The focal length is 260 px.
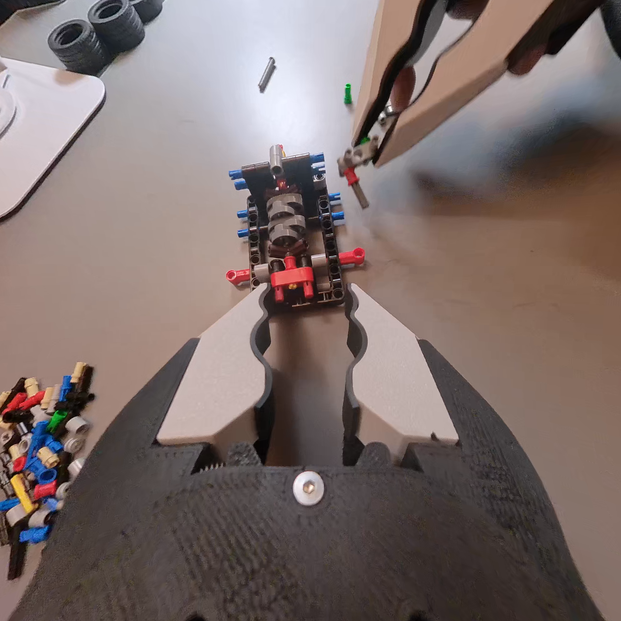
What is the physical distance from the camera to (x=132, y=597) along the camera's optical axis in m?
0.038

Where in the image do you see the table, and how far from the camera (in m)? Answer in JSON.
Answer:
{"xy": [168, 168], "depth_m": 0.210}

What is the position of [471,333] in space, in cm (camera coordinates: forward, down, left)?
(14.6, 1.3, -9.0)

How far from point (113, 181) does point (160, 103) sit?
87 millimetres

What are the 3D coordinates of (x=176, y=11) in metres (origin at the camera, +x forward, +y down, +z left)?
(0.272, -0.312, 0.139)

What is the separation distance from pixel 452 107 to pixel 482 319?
10.7 cm

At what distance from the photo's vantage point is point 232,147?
20.8 cm

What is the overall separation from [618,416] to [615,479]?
29 millimetres

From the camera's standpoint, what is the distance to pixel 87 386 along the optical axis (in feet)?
0.536

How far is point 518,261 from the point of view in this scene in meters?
0.154

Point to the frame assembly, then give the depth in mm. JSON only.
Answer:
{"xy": [294, 228], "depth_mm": 147}

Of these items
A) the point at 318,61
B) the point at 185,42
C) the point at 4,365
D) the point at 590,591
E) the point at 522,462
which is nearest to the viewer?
the point at 522,462

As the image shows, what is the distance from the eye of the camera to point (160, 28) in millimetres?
267

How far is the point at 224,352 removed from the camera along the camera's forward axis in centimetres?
8.8

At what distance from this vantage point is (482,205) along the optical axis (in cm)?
16.7

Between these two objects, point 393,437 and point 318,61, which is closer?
point 393,437

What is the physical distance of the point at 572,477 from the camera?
12.1 centimetres

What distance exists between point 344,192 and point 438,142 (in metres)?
0.077

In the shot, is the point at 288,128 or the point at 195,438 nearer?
the point at 195,438
